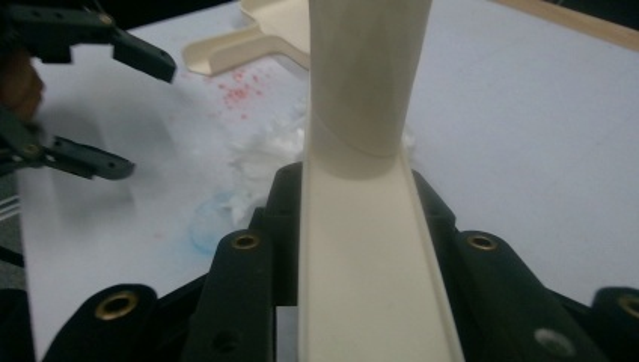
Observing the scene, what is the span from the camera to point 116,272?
176 millimetres

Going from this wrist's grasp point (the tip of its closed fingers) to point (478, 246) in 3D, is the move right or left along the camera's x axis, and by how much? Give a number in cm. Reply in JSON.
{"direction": "right", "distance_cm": 2.6}

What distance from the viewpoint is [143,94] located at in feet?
0.924

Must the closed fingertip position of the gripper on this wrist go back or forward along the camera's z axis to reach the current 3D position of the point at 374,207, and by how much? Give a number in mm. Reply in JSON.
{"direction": "back", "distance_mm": 30}

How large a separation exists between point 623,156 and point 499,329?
9.81 inches

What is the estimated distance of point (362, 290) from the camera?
0.225ft

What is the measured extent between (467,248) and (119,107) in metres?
0.290

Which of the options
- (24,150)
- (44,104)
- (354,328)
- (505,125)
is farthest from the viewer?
(44,104)

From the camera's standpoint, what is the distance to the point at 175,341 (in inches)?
2.46

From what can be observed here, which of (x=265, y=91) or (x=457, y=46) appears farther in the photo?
(x=457, y=46)

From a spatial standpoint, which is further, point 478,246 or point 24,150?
point 24,150

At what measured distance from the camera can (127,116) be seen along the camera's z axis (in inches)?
10.31

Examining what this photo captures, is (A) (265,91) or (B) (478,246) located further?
(A) (265,91)

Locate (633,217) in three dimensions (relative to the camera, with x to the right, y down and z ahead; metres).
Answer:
(0.183, 0.022, 0.190)

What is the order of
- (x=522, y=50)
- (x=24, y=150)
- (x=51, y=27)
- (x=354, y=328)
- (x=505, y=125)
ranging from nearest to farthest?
(x=354, y=328), (x=24, y=150), (x=51, y=27), (x=505, y=125), (x=522, y=50)

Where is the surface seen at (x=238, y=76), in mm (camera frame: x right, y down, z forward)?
(-72, -95, 296)

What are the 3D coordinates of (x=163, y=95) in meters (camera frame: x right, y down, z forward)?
(-0.133, -0.073, 0.280)

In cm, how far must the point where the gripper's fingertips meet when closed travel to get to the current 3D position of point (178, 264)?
11.4

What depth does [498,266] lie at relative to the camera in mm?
64

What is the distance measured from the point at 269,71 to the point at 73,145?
17.2 cm

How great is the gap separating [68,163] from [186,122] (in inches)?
3.64

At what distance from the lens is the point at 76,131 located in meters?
0.252

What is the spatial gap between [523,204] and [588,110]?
0.123 m

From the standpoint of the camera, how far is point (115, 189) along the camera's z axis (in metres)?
0.214

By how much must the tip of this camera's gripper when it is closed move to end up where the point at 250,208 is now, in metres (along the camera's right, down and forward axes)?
(-0.050, 0.011, 0.088)

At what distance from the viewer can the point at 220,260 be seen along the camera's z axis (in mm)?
67

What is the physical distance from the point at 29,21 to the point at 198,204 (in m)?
0.134
